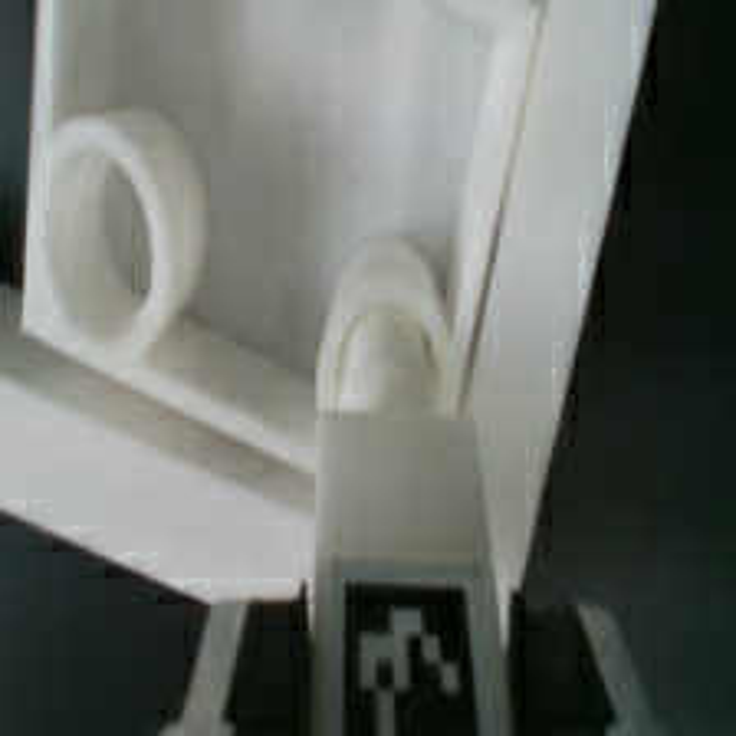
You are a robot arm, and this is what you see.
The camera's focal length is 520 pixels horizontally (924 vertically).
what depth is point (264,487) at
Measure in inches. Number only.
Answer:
4.9
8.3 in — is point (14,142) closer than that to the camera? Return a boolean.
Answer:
true
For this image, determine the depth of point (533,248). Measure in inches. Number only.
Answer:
4.5
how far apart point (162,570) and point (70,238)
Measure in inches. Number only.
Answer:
2.0
